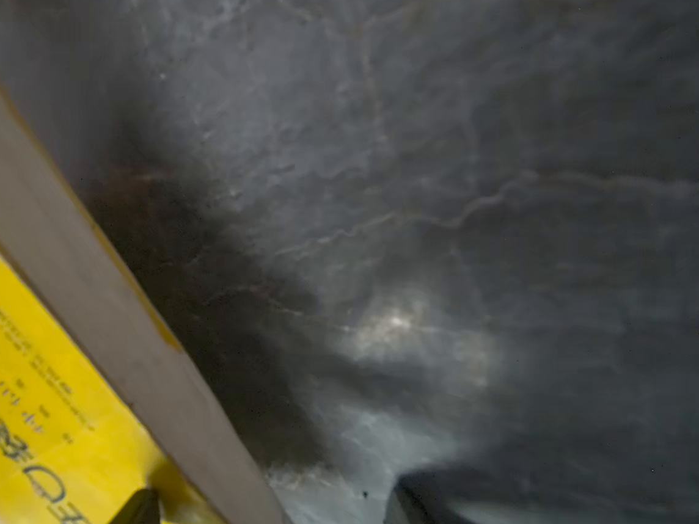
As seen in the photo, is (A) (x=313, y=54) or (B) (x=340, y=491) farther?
(B) (x=340, y=491)

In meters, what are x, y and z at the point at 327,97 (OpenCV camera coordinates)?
(-0.004, -0.025, 0.068)

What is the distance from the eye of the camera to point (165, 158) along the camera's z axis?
90mm

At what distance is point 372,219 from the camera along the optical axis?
72 millimetres

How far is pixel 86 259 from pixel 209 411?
4.1 cm

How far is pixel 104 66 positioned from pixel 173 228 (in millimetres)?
38

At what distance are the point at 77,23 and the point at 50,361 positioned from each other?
0.073m

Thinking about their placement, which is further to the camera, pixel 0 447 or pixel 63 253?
pixel 0 447

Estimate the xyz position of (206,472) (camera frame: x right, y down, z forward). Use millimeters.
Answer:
(-31, 43, 83)

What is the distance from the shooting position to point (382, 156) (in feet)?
0.222

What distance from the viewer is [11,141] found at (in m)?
0.071

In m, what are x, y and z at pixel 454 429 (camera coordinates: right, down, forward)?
(0.018, 0.029, 0.079)

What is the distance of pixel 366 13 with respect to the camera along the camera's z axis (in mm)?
62

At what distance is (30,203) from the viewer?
0.071 m

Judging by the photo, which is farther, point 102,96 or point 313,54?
point 102,96

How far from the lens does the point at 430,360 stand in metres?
0.076

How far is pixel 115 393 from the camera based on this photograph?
0.074 metres

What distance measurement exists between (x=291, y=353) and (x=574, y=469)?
0.176 feet

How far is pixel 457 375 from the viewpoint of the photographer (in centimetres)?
7.5
